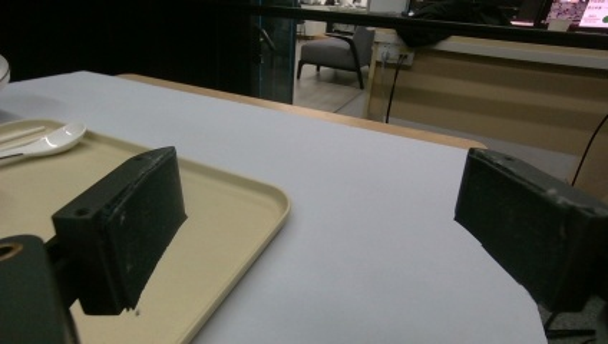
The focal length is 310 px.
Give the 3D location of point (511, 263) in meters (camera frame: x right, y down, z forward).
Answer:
(0.055, 0.024, 0.082)

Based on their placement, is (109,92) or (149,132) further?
(109,92)

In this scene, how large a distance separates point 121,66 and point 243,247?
124.2 cm

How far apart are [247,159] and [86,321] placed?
217mm

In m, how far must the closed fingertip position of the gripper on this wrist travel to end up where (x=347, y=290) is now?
0.12

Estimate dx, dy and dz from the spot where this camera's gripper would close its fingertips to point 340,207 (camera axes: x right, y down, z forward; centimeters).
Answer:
(2.6, 2.6, 17.8)

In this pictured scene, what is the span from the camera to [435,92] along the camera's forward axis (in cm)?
140.0

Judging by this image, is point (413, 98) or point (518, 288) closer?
point (518, 288)

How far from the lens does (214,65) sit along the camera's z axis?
5.239 feet

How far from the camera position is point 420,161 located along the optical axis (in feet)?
1.25

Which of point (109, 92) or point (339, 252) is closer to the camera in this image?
point (339, 252)

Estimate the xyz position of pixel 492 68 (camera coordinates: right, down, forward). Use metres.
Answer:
(0.773, -0.424, 1.265)

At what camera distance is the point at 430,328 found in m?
0.19

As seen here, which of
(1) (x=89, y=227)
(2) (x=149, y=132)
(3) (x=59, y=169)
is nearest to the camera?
(1) (x=89, y=227)

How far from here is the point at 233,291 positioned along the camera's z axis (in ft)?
0.67

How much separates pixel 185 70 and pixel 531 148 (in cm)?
156.7

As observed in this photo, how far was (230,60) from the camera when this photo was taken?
1538 millimetres

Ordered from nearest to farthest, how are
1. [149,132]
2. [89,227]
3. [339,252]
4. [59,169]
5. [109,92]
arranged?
[89,227]
[339,252]
[59,169]
[149,132]
[109,92]

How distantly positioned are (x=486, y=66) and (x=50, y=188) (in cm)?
146.4

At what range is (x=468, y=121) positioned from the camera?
1.38 metres

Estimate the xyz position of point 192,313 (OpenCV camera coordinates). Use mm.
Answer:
(-66, 85, 187)

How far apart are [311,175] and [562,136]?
54.17 inches

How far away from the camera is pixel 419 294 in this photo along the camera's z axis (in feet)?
0.68

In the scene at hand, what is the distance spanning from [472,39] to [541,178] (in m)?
1.45

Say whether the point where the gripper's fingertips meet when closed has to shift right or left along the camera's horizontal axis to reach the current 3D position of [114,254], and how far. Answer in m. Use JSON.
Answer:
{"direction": "left", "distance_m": 0.048}

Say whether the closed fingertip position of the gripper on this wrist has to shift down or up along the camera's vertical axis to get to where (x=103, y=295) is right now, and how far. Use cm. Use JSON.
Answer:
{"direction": "down", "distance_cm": 2.0}

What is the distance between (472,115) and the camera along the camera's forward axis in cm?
136.3
